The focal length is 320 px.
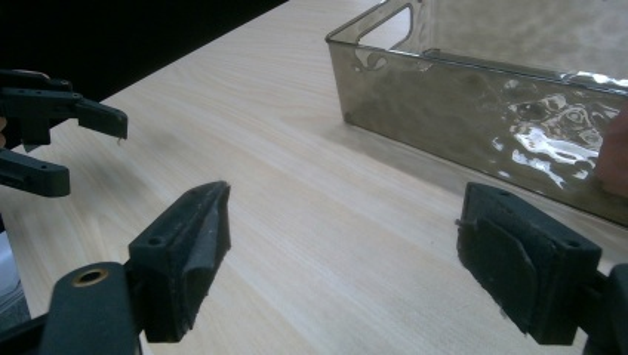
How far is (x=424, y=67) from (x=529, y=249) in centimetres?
14.7

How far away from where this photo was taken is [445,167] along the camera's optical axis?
22.9cm

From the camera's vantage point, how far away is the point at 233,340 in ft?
0.57

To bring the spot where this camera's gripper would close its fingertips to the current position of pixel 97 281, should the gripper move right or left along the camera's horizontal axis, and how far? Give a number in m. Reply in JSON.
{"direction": "left", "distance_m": 0.049}

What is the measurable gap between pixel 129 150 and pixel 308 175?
0.21m

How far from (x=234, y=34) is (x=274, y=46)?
0.387 feet

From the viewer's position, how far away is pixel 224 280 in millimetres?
203

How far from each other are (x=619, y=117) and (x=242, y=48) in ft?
1.48

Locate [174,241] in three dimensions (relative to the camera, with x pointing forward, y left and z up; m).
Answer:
(0.066, 0.029, -0.013)

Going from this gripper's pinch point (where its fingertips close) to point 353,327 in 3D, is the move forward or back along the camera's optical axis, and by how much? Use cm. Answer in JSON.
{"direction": "forward", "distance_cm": 5.3}

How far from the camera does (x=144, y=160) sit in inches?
12.59

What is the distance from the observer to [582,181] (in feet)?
0.56

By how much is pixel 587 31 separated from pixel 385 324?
0.27 meters

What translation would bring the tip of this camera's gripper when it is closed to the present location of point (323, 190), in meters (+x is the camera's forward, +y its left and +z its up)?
(0.127, 0.001, -0.003)

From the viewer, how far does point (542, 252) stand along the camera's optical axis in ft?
0.22

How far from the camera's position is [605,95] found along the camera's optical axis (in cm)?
13.6

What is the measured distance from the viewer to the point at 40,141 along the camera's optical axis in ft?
0.88

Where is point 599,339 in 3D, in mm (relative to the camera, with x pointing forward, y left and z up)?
(59, -53, -30)

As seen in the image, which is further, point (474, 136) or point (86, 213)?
point (86, 213)

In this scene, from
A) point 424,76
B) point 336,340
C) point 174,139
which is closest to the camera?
point 336,340

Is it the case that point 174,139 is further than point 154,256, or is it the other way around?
point 174,139

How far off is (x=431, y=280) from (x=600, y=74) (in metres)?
0.23

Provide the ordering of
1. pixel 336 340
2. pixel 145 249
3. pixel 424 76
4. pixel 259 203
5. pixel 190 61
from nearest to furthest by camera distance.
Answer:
pixel 145 249
pixel 336 340
pixel 424 76
pixel 259 203
pixel 190 61

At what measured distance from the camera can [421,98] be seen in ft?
0.68

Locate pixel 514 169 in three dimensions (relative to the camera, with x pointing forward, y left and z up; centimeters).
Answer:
(19.4, -12.2, 0.5)

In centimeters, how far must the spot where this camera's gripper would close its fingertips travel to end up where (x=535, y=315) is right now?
6.3
